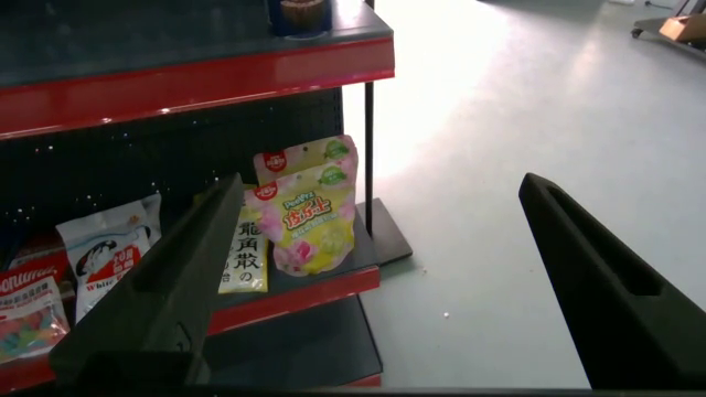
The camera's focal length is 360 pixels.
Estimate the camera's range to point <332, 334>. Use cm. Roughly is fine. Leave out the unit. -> 99
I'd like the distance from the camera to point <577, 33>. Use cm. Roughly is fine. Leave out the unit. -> 279
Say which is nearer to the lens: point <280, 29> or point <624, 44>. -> point <280, 29>
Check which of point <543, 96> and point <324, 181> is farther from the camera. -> point <543, 96>
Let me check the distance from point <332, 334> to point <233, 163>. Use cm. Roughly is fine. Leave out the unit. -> 53
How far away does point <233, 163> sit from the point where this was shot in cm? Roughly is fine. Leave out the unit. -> 78
